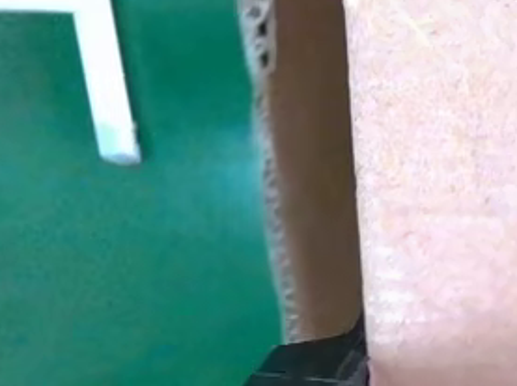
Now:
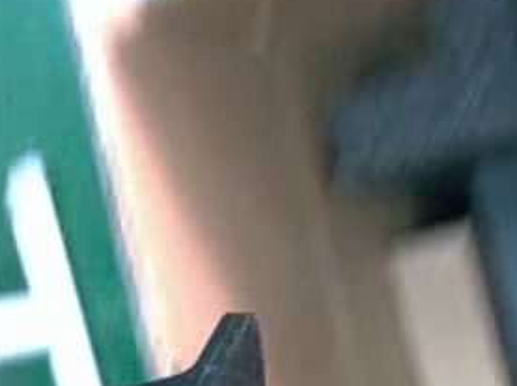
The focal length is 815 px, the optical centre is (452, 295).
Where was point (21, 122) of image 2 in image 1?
out of view
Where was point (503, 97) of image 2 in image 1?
out of view
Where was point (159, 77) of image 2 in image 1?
out of view
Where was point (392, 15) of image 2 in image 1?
out of view
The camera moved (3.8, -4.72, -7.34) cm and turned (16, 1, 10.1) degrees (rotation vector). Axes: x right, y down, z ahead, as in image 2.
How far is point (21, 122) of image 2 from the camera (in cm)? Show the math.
Match in image 1: out of view, so can't triangulate
Estimated depth ≈ 60.1 cm
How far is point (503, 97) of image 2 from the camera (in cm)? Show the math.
Match in image 1: out of view, so can't triangulate
Estimated depth ≈ 38.4 cm
